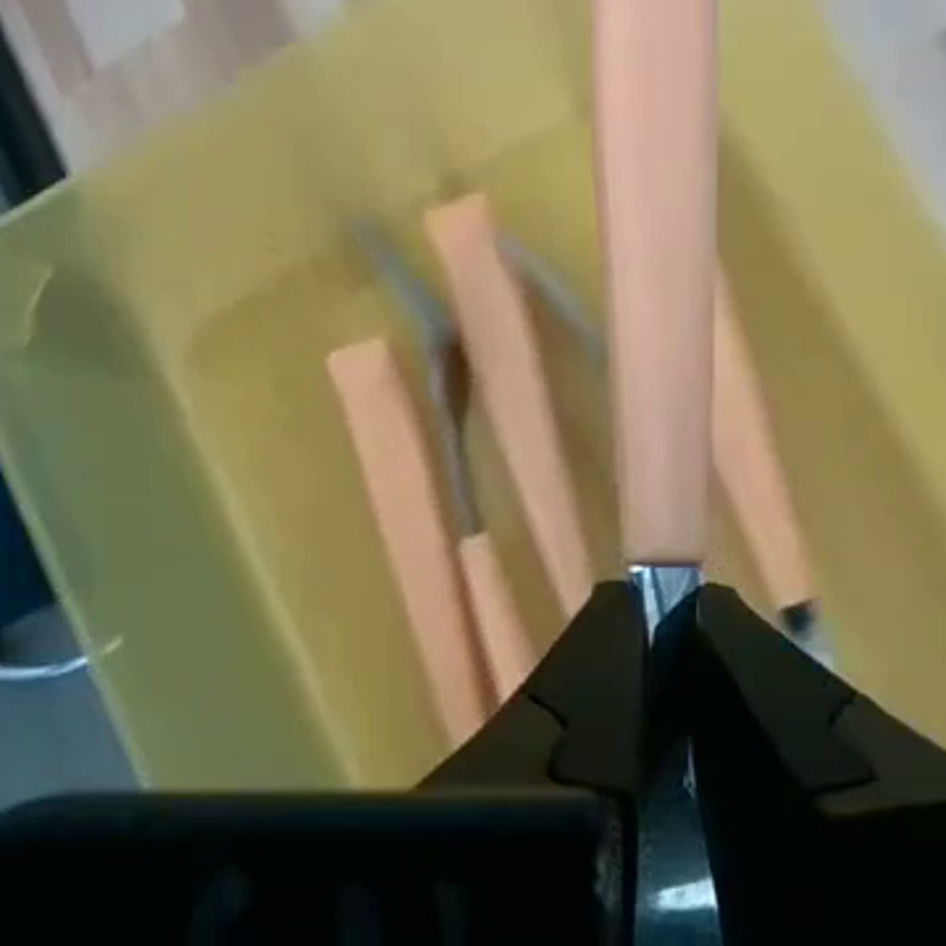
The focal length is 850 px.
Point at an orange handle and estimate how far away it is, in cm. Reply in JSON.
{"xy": [387, 432], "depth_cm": 23.3}
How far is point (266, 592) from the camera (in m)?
0.249
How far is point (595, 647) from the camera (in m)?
0.085
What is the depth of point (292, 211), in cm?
25.2
